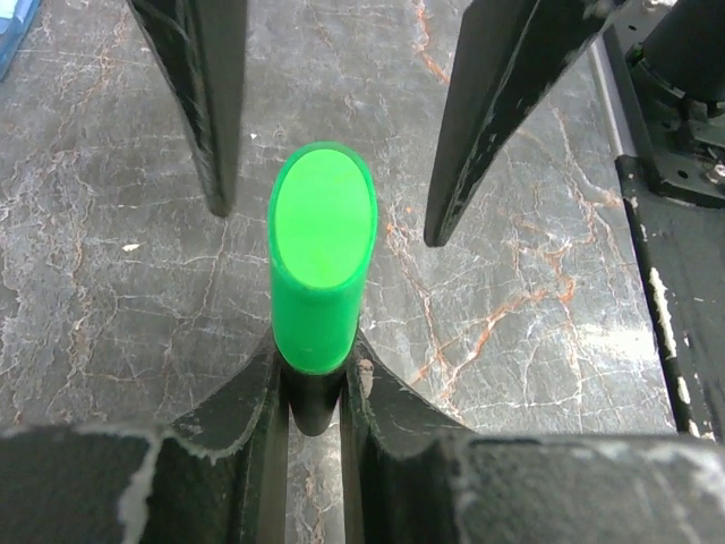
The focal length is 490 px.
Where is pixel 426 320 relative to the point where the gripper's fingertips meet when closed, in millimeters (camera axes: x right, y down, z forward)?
(39, 0, 50)

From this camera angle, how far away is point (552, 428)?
0.189 m

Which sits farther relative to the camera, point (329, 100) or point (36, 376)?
point (329, 100)

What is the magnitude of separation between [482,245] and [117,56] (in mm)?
198

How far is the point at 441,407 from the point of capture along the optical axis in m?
0.181

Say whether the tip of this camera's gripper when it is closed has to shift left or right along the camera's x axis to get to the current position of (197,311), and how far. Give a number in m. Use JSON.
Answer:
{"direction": "left", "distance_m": 0.046}

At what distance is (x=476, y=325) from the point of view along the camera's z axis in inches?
8.02

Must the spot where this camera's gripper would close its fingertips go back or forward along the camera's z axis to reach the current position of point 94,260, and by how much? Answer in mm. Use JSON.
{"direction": "forward", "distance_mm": 26}

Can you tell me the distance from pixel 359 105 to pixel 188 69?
0.535ft

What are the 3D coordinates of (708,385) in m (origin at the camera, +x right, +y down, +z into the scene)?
(0.147, 0.048, 0.219)

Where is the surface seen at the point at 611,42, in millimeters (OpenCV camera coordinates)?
(169, -157, 347)

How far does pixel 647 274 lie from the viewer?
0.805ft

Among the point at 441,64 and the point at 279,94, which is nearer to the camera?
the point at 279,94

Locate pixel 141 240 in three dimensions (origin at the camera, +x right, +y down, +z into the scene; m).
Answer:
(-0.086, -0.012, 0.183)

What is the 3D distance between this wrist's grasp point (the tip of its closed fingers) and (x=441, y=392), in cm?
6.2

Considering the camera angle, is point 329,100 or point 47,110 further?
point 329,100

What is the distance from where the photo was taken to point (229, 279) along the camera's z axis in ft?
0.606

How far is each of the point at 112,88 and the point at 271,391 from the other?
0.638ft

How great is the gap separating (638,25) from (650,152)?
0.445ft

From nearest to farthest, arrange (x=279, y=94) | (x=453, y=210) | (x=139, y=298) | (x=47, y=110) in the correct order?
1. (x=453, y=210)
2. (x=139, y=298)
3. (x=47, y=110)
4. (x=279, y=94)

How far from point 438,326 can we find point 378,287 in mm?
29

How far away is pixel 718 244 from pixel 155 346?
28.0cm

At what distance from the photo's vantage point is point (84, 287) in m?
0.168

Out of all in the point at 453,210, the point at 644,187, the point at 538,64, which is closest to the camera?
the point at 538,64

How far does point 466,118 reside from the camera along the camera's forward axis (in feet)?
0.395

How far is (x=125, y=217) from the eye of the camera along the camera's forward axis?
18.7cm

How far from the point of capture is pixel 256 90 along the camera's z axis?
0.795 ft
